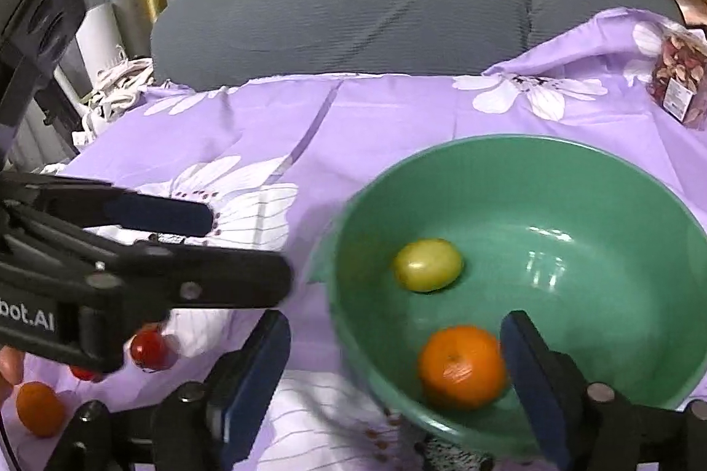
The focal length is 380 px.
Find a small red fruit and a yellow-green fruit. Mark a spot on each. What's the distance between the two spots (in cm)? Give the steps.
Small red fruit: pixel (147, 349), depth ≈ 19.9 cm
Yellow-green fruit: pixel (430, 264), depth ≈ 23.1 cm
Difference across the image ≈ 19.6 cm
Depth difference = 23.1 − 19.9 = 3.2 cm
Total distance = √(difference across the image² + depth difference²) = √(19.6² + 3.2²) = 19.9 cm
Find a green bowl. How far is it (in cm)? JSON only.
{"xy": [521, 145], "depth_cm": 24.1}
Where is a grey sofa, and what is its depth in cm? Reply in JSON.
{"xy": [335, 8], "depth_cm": 55.1}
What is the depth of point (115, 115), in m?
0.617
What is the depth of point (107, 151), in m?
0.463
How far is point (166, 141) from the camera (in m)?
0.457
